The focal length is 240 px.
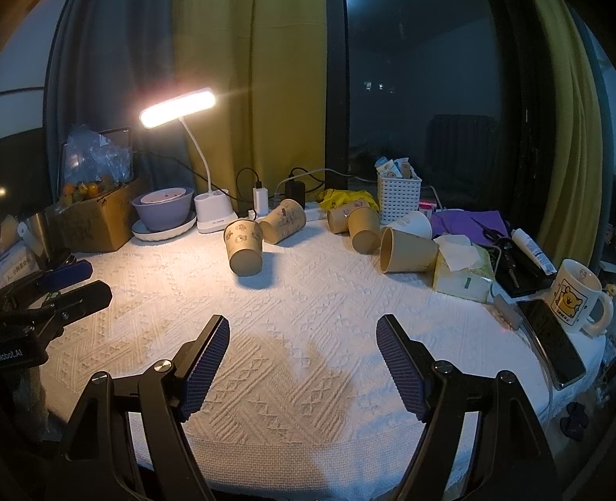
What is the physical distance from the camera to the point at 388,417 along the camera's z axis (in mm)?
170

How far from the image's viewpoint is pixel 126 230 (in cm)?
47.7

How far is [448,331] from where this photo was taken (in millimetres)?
255

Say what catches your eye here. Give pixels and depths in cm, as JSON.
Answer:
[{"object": "lit desk lamp", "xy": [177, 107], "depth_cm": 34.9}, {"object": "white basket", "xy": [398, 195], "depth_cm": 52.7}, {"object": "cardboard box", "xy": [97, 219], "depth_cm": 38.5}, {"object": "white textured cloth", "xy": [306, 309], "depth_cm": 31.0}, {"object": "purple bowl", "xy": [163, 208], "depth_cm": 46.5}]

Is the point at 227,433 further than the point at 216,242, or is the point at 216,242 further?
the point at 216,242

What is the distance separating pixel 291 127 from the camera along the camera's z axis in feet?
1.730

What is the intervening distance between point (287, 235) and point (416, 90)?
0.628 m

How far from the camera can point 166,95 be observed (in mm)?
422

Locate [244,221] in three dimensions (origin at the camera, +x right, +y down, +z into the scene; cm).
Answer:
(-11.0, -5.1, 40.9)

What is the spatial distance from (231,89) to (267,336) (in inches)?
20.46

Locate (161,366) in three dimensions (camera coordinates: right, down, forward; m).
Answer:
(-0.052, 0.041, 0.068)

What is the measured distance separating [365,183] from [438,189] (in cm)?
35.0

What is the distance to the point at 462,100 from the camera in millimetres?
643

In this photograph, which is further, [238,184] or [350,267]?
[238,184]

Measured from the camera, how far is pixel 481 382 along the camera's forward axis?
0.201 feet

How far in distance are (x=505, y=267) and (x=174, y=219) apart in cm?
69.8

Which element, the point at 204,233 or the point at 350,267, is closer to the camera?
the point at 350,267

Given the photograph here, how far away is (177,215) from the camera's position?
505 mm
